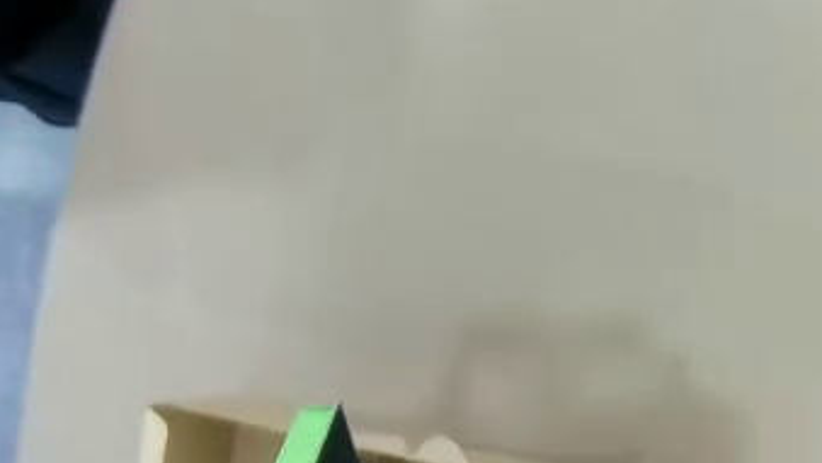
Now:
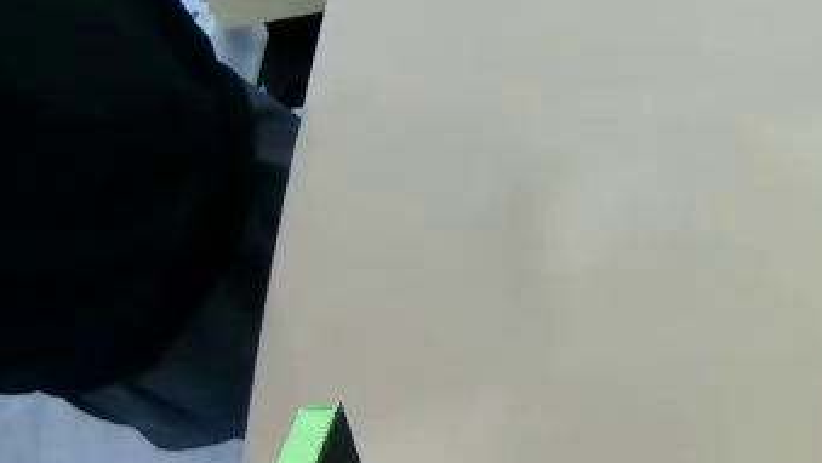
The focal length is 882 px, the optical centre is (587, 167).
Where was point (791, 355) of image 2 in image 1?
[669, 174]
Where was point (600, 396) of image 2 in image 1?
[444, 172]
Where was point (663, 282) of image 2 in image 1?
[545, 54]
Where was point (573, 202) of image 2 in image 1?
out of view
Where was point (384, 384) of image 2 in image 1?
[222, 114]
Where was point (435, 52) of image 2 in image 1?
out of view
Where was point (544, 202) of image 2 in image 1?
out of view
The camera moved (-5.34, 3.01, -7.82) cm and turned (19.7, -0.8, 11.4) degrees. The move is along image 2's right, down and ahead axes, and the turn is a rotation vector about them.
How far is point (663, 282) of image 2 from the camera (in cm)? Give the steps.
Same point in image 1: (545, 54)
Lens distortion: small
Corrected for the turn = (545, 54) rotated by (-19.7, 0.8, -11.4) degrees = (566, 368)
Parallax in x = 566 − 663 = -97 px
Pixels from centre = 566 − 587 = -21 px
Depth = (focal length × move right − pixels from centre × move ahead) ÷ parallax = (882 × (-5.34) − (-21) × (-7.82)) ÷ (-97) = (-4709.88 − 164.22) ÷ (-97) = -4874.1 ÷ (-97) = 50.2 cm
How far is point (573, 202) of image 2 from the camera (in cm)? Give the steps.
Same point in image 1: out of view, so can't triangulate
Depth ≈ 53.0 cm
